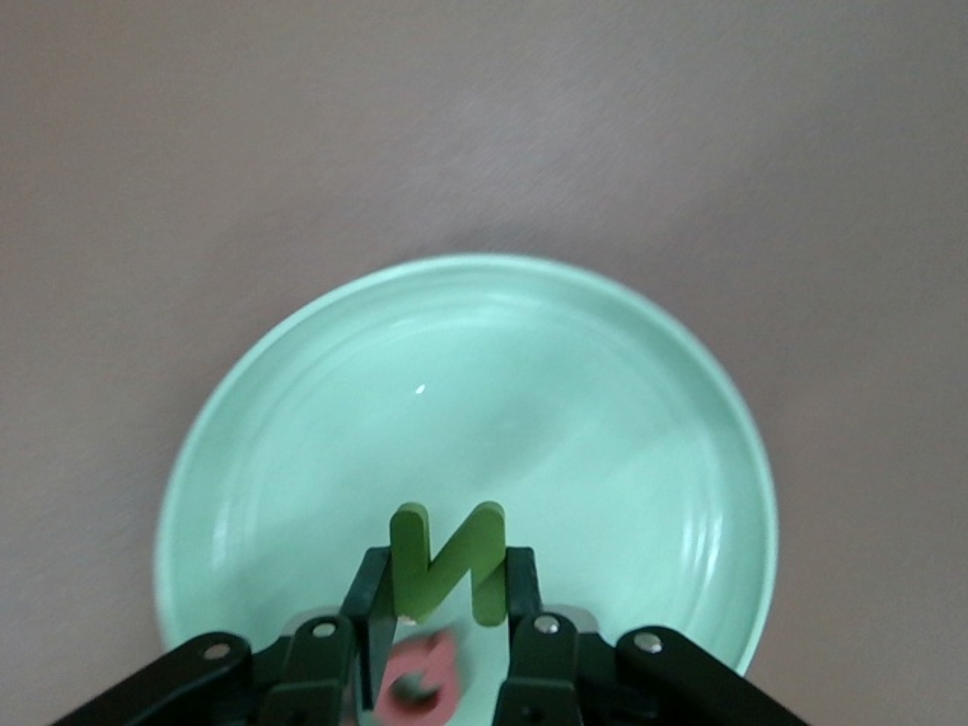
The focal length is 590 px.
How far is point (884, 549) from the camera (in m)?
0.226
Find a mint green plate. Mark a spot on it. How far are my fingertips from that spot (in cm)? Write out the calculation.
Where the fingertips would meet: at (449, 578), depth ≈ 16.4 cm
Mint green plate: at (448, 384), depth ≈ 20.1 cm
Forward = object depth − fingertip depth = 20.1 − 16.4 = 3.7 cm
Right of the fingertips ≈ -0.3 cm
Down from the fingertips ≈ -5.3 cm
Total distance = √(forward² + right² + down²) = √(3.7² + (-0.3)² + (-5.3)²) = 6.5 cm
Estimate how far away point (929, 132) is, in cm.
20.9
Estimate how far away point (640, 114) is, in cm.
20.0
